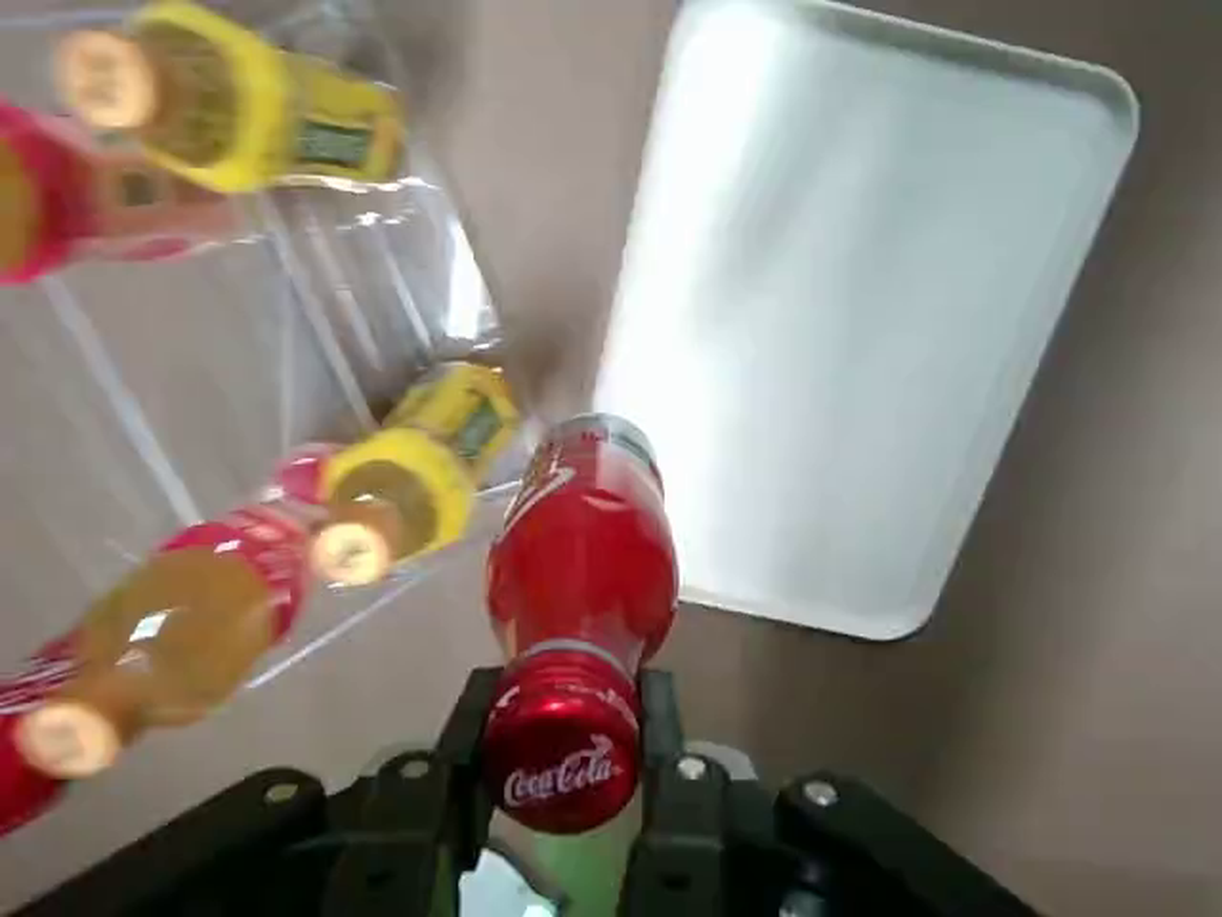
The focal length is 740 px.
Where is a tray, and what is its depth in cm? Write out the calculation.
Position in the image: (860, 285)
Edge pixels: (621, 268), (1035, 368)
Apparent size = sqrt((1035 - 621)^2 + (368 - 268)^2) = 426 px
Actual size: about 27.0 cm
Depth = focal length * actual size / apparent size = 740 * 27.0 / 426 = 46.9 cm
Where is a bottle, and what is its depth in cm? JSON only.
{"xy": [579, 554], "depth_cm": 17.5}
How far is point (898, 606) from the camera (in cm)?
53.3
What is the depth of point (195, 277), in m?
0.472
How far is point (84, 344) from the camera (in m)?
0.493
